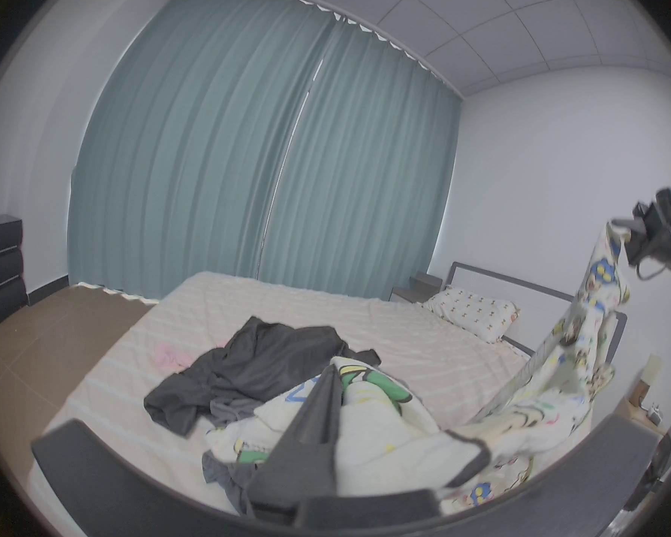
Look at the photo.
Operator: Compute the depth of pixel (326,141) in camera coordinates. (in meters)
Robot: 1.31 meters
Operator: Work out whether pixel (420,218) or pixel (338,92) is the more distant one.
Robot: pixel (420,218)
Operator: What depth does the camera see pixel (337,110) at? (in meters)
Robot: 1.28 meters
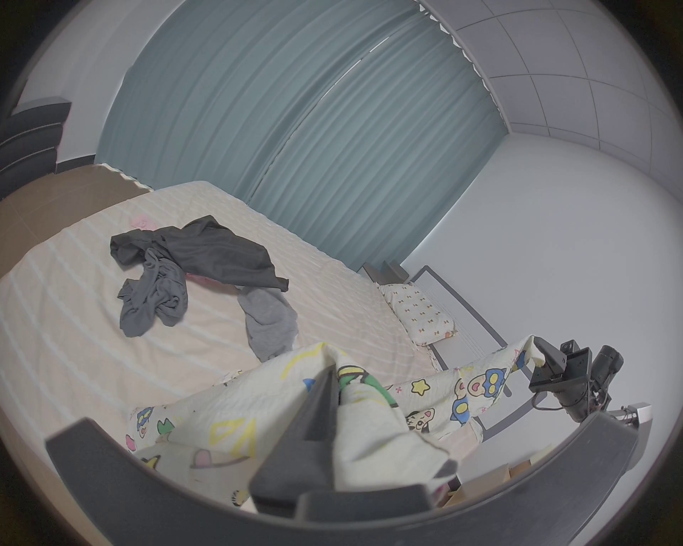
Operator: Compute the depth of pixel (433,326) in camera coordinates. (in meters)
Robot: 1.21 meters
Operator: Work out whether pixel (246,208) or pixel (194,322) is the more distant one.
Robot: pixel (246,208)
Operator: What depth does the camera see pixel (440,223) at? (in meters)
Robot: 1.84 meters
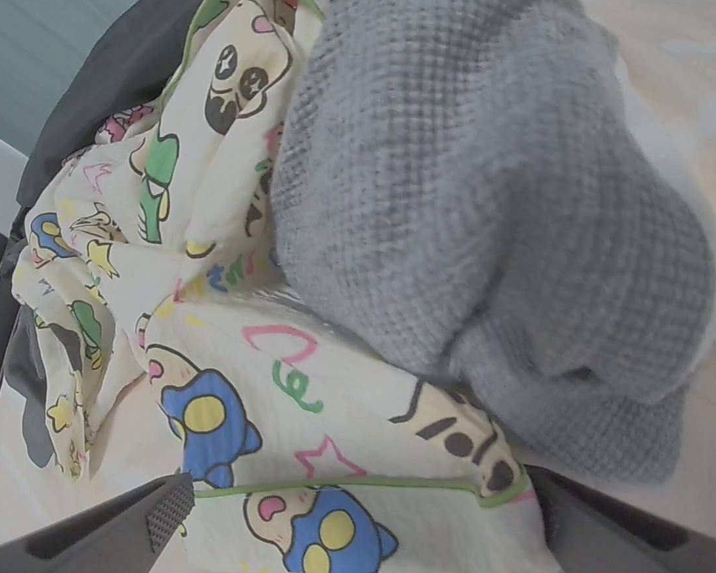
Operator: Compute the depth of pixel (246,89) in camera coordinates. (in meters)
Robot: 0.09 meters
Operator: Work out whether pixel (133,46) or pixel (276,542) is the more distant one.
Robot: pixel (133,46)
Operator: What depth does the camera see pixel (77,299) at? (in meters)
Robot: 0.17 meters
